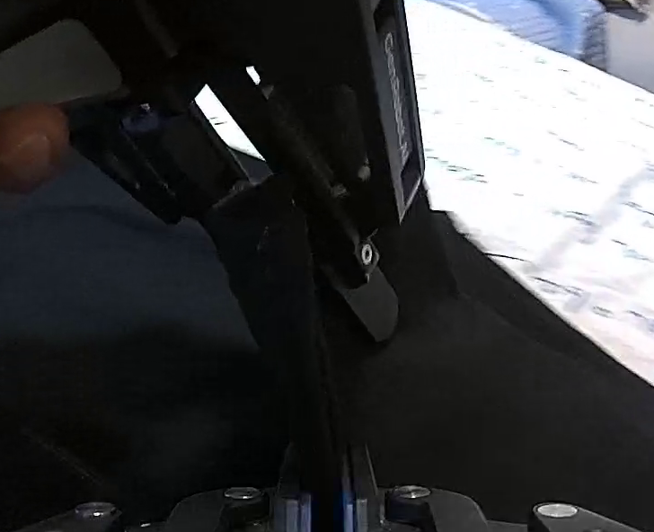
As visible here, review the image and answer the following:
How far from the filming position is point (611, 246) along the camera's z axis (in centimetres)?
33.3

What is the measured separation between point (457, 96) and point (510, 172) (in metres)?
0.118

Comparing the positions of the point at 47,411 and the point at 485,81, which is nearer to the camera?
the point at 47,411

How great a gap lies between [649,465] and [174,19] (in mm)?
169

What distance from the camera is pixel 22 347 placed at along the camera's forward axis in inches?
6.99

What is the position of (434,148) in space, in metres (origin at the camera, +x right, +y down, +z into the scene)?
(0.063, -0.070, 0.389)

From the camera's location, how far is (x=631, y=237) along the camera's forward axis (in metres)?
0.348

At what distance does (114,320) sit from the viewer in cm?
19.2

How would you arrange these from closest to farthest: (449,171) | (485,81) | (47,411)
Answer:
(47,411) → (449,171) → (485,81)

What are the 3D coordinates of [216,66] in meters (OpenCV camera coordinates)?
(-0.023, -0.043, 0.137)

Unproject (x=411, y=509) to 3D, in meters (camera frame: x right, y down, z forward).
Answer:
(0.013, 0.036, 0.095)

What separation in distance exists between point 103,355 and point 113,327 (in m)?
0.011

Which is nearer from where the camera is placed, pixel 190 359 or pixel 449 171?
pixel 190 359

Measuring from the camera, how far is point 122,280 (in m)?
0.206

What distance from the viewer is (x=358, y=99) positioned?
12.9 cm

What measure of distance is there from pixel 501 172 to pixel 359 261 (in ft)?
0.757

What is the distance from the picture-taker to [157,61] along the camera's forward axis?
0.138m

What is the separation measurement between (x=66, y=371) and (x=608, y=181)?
353 mm

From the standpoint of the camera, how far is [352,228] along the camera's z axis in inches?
6.49

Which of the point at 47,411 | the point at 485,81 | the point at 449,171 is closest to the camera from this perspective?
the point at 47,411

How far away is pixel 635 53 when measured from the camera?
1.754m

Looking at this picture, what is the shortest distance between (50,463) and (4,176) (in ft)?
0.229
